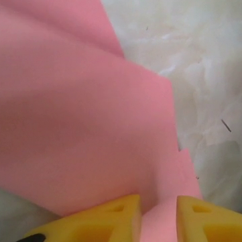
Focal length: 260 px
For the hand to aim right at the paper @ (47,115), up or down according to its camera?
Up.
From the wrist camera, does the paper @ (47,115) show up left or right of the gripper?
Left.
